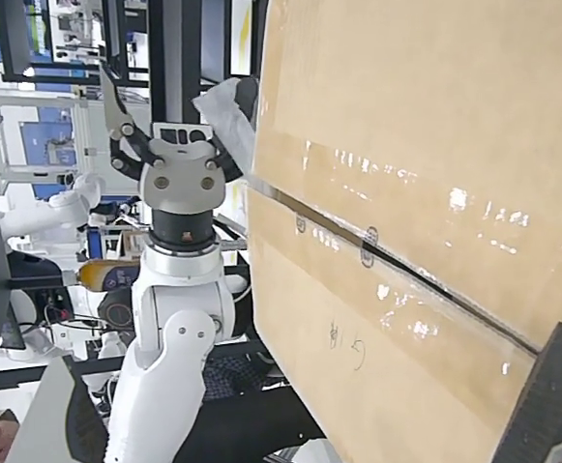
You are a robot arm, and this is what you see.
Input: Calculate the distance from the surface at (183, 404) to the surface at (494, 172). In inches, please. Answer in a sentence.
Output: The estimated distance from the surface at (494, 172) to the surface at (183, 404) is 16.6 inches.
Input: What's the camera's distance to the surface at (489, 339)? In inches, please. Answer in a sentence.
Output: The z-distance from the camera to the surface at (489, 339) is 5.1 inches.
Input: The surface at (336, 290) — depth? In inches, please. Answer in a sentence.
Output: The estimated depth of the surface at (336, 290) from the camera is 8.6 inches.
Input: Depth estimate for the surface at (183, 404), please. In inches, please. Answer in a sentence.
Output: The image puts the surface at (183, 404) at a depth of 18.3 inches.
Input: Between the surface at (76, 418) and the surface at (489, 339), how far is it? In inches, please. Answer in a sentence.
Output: Measured in 3D, the distance from the surface at (489, 339) to the surface at (76, 418) is 4.3 inches.
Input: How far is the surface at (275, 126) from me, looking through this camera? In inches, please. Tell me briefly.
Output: The depth of the surface at (275, 126) is 11.3 inches.
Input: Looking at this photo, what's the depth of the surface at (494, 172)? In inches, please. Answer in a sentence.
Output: From the lens, the surface at (494, 172) is about 4.9 inches away.
